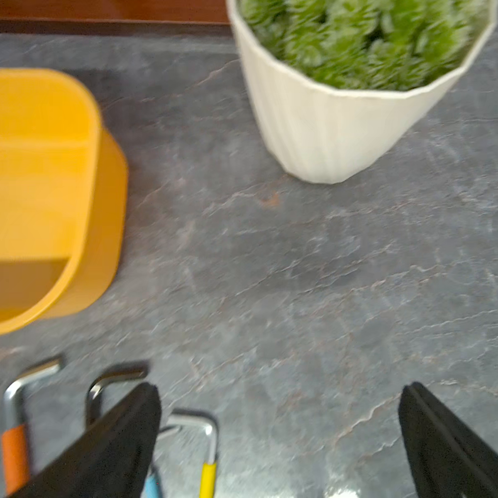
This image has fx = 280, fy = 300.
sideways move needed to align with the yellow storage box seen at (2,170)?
Left: 23.7cm.
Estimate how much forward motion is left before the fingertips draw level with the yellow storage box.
17.6cm.
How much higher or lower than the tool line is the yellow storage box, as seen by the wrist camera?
Up: 3.3cm.
